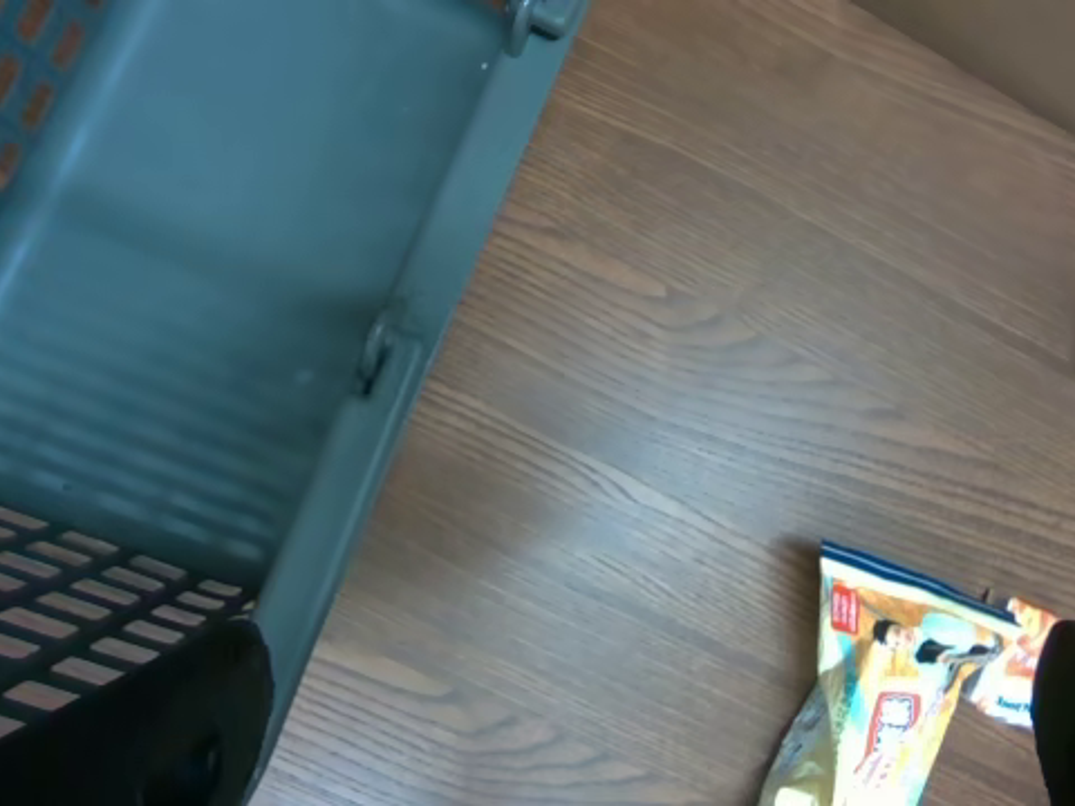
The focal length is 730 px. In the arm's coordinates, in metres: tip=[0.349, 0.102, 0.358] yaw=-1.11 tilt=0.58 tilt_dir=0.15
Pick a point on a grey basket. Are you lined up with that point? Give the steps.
Grey basket: at (204, 220)
Where the gripper would land: (523, 513)
Gap right in the picture ≈ -0.193 m
Gap up in the picture ≈ 0.173 m
Picture right, in the arm's axes = (cos(yaw), sin(yaw)) = (cos(-1.11), sin(-1.11)) = (0.445, -0.896)
Picture up, in the arm's axes = (-sin(yaw), cos(yaw)) = (0.896, 0.445)
Move = gap right × picture right + gap up × picture up = -0.193 × (0.445, -0.896) + 0.173 × (0.896, 0.445) = (0.069, 0.250) m
New position = tip + move = (0.349, 0.102) + (0.069, 0.250) = (0.418, 0.352) m
Distance to move = √(0.069² + 0.250²) = 0.259 m
Lined up (within 0.02 m)? 0.259 ≥ 0.02, so no
